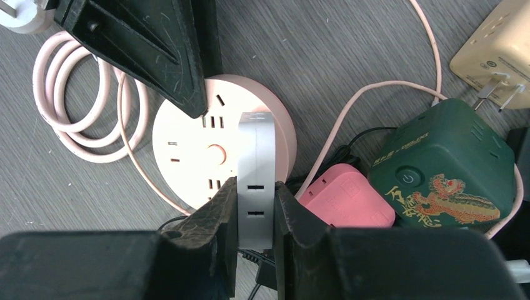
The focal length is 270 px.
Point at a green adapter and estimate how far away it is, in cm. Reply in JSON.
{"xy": [440, 174], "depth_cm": 14.2}
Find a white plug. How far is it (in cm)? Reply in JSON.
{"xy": [24, 19], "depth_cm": 19.1}
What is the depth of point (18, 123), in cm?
24.4
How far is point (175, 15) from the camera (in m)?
0.136
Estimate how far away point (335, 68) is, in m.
0.211
